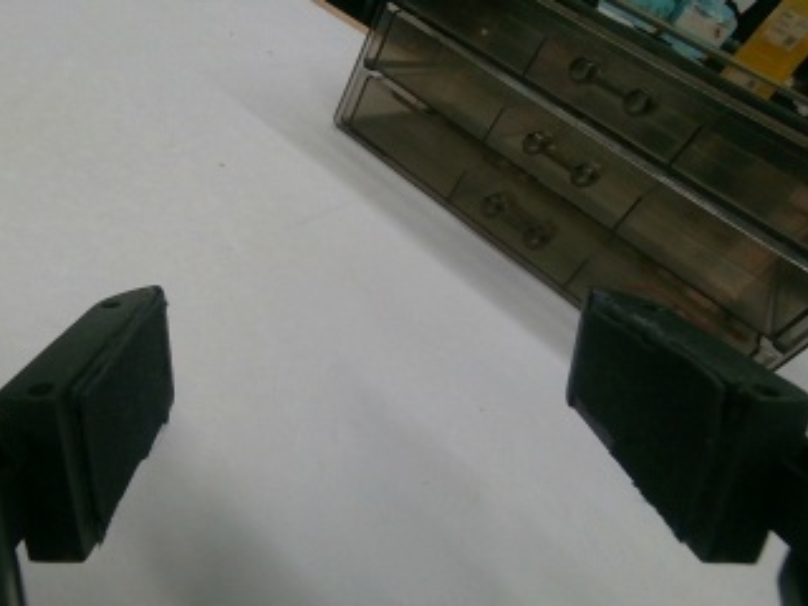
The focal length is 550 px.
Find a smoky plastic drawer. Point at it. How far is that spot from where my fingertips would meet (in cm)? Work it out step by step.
Where the fingertips would meet: pixel (370, 334), depth ≈ 11.2 cm
Smoky plastic drawer: pixel (523, 218), depth ≈ 25.7 cm
Ahead = object depth - fingertip depth = 25.7 - 11.2 = 14.5 cm
Right of the fingertips ≈ 8.3 cm
Down from the fingertips ≈ -4.6 cm
Distance = sqrt(ahead^2 + right^2 + down^2) = sqrt(14.5^2 + 8.3^2 + (-4.6)^2) = 17.3 cm
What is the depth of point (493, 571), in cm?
14.2
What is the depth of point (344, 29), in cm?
46.2
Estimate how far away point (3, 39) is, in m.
0.25
